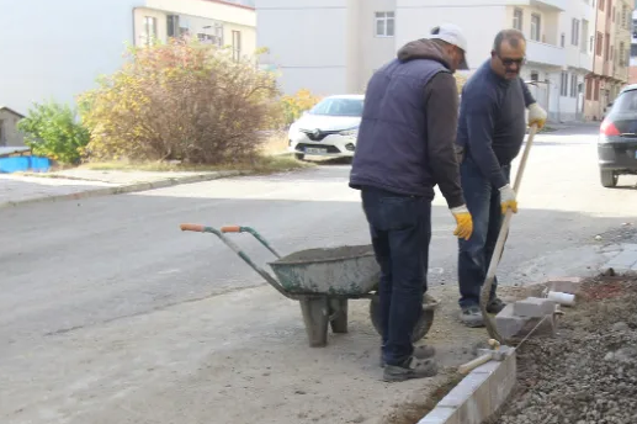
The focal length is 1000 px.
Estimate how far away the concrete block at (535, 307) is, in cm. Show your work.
Opposite edges: (510, 306), (556, 307)
Actual span ≈ 30.2 cm
Span in pixels = √((556 - 510)² + (307 - 306)²) = 46 px
Distance = focal length × actual span / span in pixels = 1000 × 30.2 / 46 = 656.5 cm
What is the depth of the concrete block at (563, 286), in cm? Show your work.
Opposite edges: (547, 282), (580, 287)
Actual span ≈ 26.0 cm
Span in pixels = √((580 - 547)² + (287 - 282)²) = 33 px
Distance = focal length × actual span / span in pixels = 1000 × 26.0 / 33 = 787.9 cm
